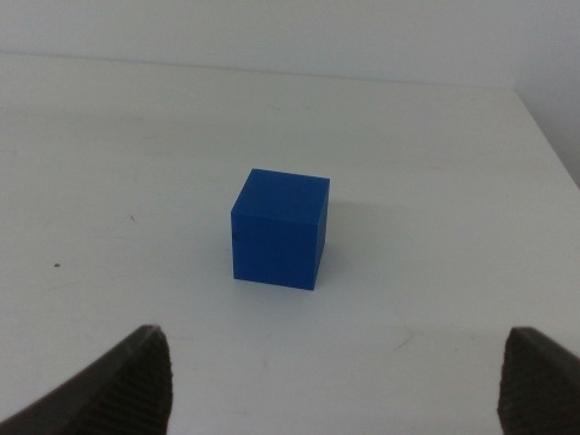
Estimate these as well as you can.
camera range to the point at (61, 367) (inches)	10.8
the point at (133, 129) range from camera (inches)	19.4
the point at (152, 111) to the point at (202, 253) dist (inches)	9.0
the point at (69, 354) camera range (inches)	11.0
the point at (152, 111) camera range (inches)	20.7
